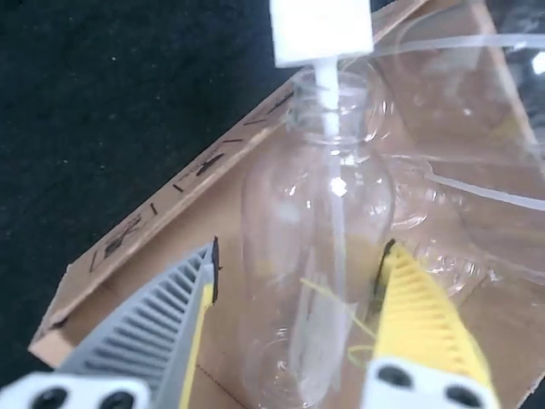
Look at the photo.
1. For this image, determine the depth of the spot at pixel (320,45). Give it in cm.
About 9.1 cm.
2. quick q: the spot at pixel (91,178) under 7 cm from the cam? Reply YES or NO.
NO.
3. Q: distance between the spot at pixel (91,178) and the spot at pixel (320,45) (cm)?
About 9.3 cm.
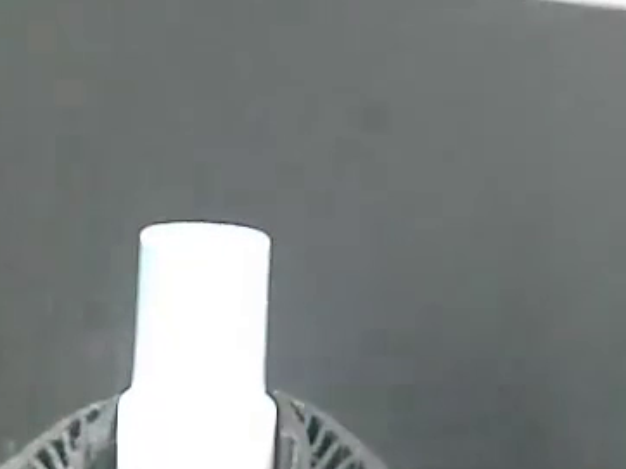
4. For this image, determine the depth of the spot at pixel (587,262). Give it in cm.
About 40.6 cm.
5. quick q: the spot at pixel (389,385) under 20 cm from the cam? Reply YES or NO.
NO.
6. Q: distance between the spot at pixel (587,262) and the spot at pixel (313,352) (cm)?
About 15.2 cm.
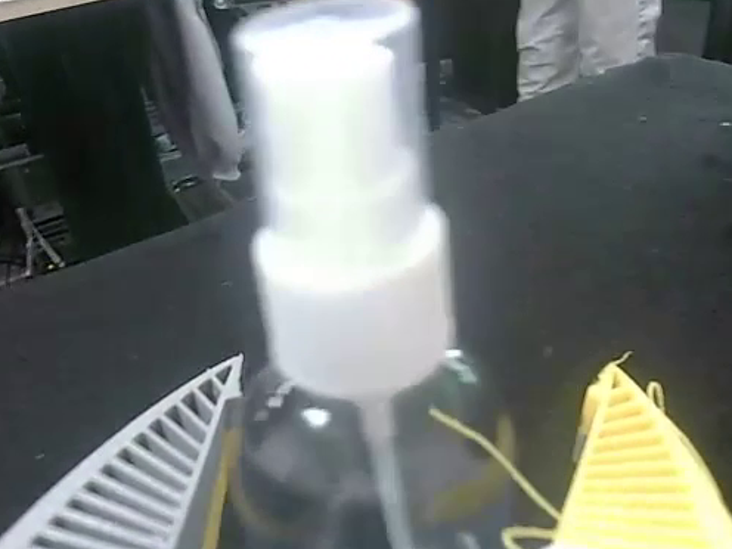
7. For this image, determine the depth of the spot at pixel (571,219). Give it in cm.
About 30.3 cm.
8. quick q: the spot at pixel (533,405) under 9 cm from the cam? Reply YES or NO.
NO.
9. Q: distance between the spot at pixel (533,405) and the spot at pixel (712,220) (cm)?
About 13.4 cm.
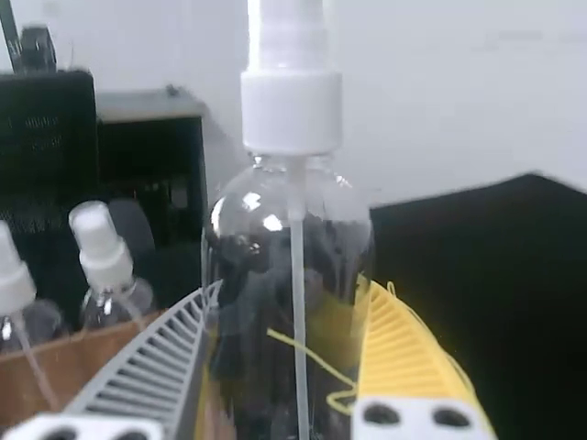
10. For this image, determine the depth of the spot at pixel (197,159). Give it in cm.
About 146.2 cm.
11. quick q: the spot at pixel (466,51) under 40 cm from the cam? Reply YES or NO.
NO.
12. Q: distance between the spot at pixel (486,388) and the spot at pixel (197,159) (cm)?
About 128.4 cm.
